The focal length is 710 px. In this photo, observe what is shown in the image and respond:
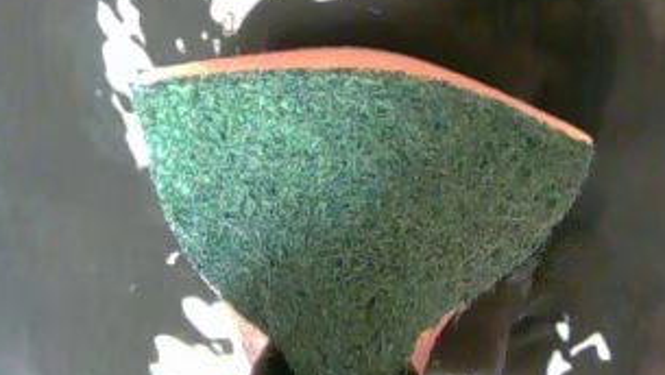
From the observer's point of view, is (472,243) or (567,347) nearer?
(472,243)

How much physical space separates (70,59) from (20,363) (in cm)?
6.8

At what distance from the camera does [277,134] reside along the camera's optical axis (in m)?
0.084

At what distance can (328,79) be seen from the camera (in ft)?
0.276

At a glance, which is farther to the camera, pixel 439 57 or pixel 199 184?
pixel 439 57

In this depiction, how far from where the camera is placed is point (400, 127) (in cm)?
8.3

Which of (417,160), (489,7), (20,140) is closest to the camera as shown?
(417,160)

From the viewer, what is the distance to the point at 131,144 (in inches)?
5.00

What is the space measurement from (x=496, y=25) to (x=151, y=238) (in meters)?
0.073

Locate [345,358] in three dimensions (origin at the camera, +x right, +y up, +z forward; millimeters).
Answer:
(2, -19, 83)

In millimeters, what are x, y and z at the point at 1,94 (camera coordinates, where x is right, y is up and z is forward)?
(-60, 17, 127)

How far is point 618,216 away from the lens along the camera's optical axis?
119 mm

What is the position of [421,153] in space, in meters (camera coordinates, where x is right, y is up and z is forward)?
(0.011, 0.004, 0.083)

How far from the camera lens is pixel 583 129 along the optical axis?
0.114 meters

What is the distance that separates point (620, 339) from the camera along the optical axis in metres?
0.128

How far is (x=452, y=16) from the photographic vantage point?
0.110m

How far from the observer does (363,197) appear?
0.083 m

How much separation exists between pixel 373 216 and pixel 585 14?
51mm

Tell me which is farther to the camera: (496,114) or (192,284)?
(192,284)

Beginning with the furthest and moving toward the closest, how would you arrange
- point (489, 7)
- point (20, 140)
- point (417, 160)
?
1. point (20, 140)
2. point (489, 7)
3. point (417, 160)

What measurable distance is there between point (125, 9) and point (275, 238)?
56mm

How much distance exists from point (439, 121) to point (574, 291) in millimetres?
57
